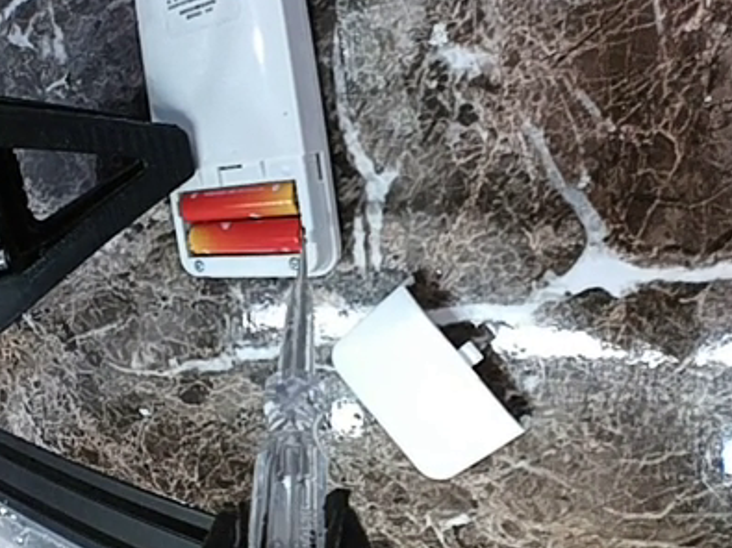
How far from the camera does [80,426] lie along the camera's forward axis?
0.887 ft

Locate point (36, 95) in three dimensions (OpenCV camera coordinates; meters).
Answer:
(-0.137, -0.074, 0.232)

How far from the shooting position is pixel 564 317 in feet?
0.550

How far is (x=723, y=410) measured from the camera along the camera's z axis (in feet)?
0.506

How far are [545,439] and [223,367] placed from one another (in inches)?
4.47

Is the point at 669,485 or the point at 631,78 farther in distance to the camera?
the point at 669,485

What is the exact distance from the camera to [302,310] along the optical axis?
14.1 centimetres

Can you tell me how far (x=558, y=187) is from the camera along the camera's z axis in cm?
16.0

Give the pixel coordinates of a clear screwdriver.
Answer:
(286,397)

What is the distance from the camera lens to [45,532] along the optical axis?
0.307 meters

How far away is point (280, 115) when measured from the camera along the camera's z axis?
0.170 meters

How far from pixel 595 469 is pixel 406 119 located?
115 millimetres

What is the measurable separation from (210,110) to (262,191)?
2.9 centimetres

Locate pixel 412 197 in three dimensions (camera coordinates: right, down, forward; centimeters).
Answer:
(1.3, -2.1, 17.7)

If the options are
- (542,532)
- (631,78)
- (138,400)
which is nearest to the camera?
(631,78)

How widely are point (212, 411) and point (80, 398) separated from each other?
0.080 metres

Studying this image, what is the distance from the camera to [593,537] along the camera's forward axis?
0.585 feet

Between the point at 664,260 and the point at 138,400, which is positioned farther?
the point at 138,400
